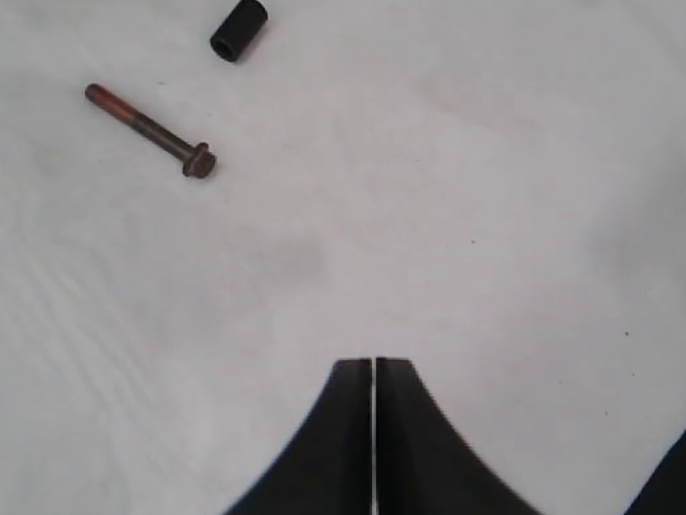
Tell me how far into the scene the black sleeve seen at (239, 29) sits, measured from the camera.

Around 368 mm.

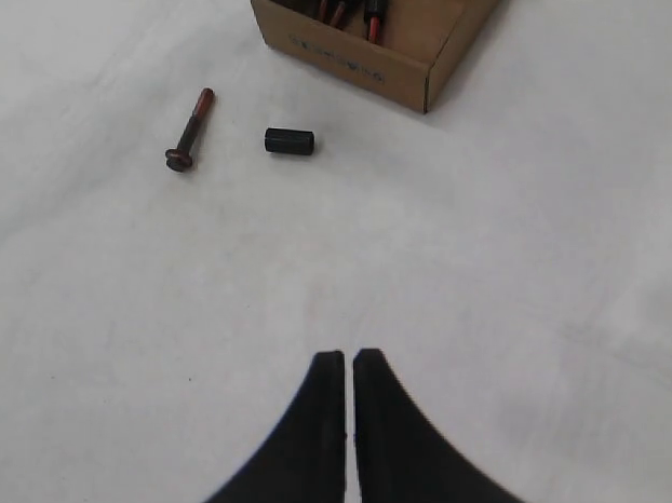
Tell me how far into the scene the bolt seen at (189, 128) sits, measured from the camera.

Around 380 mm.

